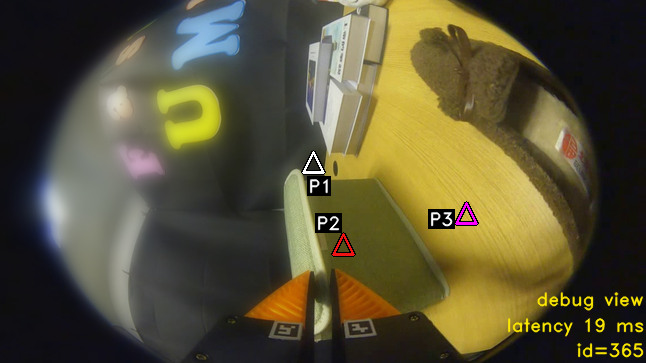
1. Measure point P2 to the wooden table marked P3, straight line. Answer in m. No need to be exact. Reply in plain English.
Roughly 0.14 m.
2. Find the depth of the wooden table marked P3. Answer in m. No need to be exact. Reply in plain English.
Roughly 0.15 m from the viewpoint.
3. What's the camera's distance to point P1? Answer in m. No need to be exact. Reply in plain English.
Looks like 0.88 m.
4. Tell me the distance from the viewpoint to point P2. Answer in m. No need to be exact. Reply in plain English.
It's roughly 0.20 m from the lens.
